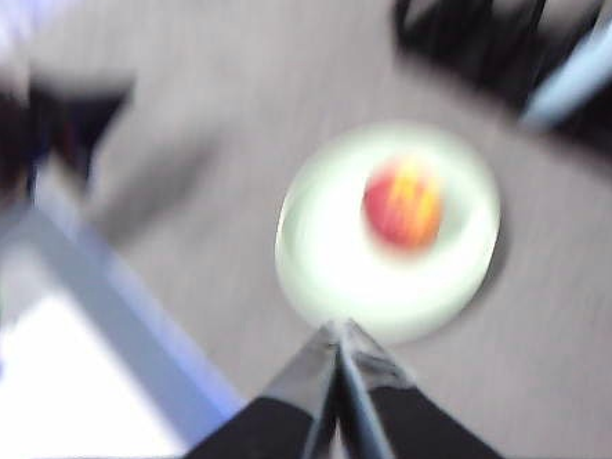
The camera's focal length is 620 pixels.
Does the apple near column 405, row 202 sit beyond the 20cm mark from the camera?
yes
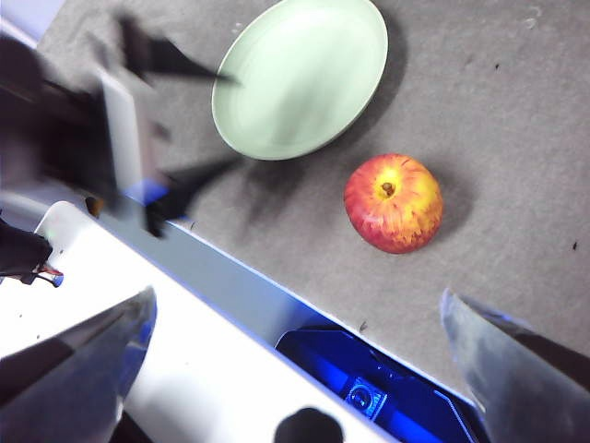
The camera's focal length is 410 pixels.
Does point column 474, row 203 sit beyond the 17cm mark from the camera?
yes
